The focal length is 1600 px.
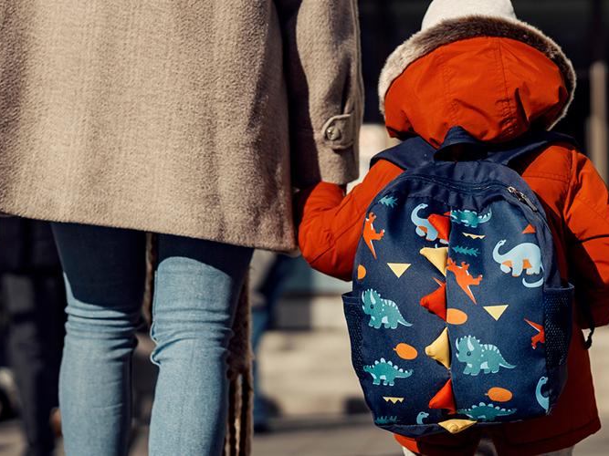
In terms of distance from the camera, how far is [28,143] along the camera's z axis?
3010 mm

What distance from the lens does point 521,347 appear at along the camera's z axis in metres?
2.72

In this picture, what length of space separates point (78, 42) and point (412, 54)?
63 cm

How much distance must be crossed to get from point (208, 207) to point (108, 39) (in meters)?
0.37

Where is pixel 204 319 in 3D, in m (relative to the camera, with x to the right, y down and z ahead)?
(-0.18, 0.17, 2.92)

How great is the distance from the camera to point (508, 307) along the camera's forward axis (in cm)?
272

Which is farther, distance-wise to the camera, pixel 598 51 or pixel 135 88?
pixel 598 51

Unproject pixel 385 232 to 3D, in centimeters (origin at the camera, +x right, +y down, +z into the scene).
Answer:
(14, 1, 278)

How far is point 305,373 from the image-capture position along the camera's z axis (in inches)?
416

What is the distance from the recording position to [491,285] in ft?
8.98

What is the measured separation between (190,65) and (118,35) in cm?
15

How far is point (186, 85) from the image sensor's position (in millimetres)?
2967

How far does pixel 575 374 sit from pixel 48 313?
109 inches

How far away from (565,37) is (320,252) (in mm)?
10450

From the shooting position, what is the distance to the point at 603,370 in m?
10.3

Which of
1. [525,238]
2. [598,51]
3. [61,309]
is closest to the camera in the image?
[525,238]

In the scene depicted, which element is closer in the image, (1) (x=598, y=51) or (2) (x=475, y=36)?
(2) (x=475, y=36)

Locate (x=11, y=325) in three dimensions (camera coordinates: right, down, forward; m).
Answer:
(-0.99, 0.33, 5.44)

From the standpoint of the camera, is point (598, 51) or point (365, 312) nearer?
point (365, 312)

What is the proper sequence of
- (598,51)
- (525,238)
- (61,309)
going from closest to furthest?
(525,238) < (61,309) < (598,51)

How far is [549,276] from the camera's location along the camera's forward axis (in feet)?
8.93

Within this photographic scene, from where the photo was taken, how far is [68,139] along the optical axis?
2988mm

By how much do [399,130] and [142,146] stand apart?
0.50 meters
